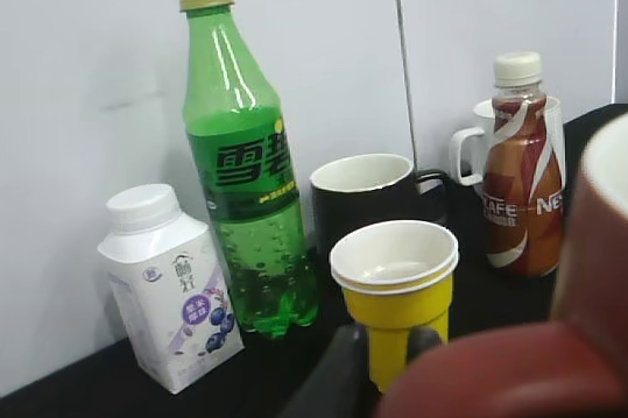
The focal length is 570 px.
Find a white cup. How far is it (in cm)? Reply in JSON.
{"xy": [480, 135], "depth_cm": 56.1}
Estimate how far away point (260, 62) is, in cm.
46.2
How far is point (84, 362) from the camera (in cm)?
40.3
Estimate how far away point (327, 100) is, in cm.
51.3
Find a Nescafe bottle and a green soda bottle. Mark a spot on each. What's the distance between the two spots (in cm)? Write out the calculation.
Nescafe bottle: at (521, 195), depth ≈ 40.9 cm
Green soda bottle: at (234, 121), depth ≈ 34.4 cm
Gap across the image ≈ 19.3 cm
Depth gap = 40.9 − 34.4 = 6.5 cm
Total distance = √(gap across the image² + depth gap²) = √(19.3² + 6.5²) = 20.4 cm
